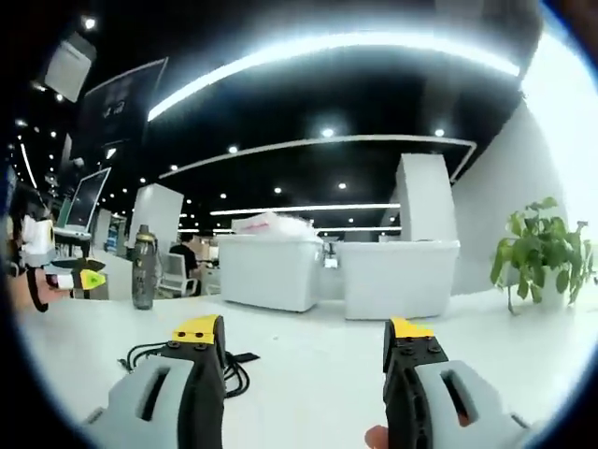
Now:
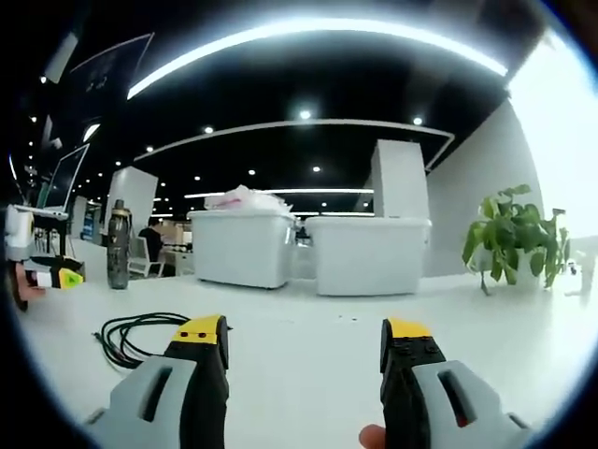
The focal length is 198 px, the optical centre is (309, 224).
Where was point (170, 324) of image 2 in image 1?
hidden
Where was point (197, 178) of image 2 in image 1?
[223, 195]
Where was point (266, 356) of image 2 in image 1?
[294, 386]
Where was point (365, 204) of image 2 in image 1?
[392, 218]
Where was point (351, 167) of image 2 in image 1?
[376, 183]
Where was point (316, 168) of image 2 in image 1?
[341, 185]
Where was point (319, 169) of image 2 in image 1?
[344, 186]
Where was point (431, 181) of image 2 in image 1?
[456, 192]
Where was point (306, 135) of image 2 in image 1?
[330, 152]
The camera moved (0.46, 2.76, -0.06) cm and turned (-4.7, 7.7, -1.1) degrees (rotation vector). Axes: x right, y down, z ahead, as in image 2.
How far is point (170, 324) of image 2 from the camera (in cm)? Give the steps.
In image 1: hidden, so can't triangulate
Depth by eye ≈ 24.4 cm
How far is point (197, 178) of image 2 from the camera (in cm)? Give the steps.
In image 1: (223, 195)
Lens distortion: too large to triangulate
Depth by eye ≈ 467.6 cm
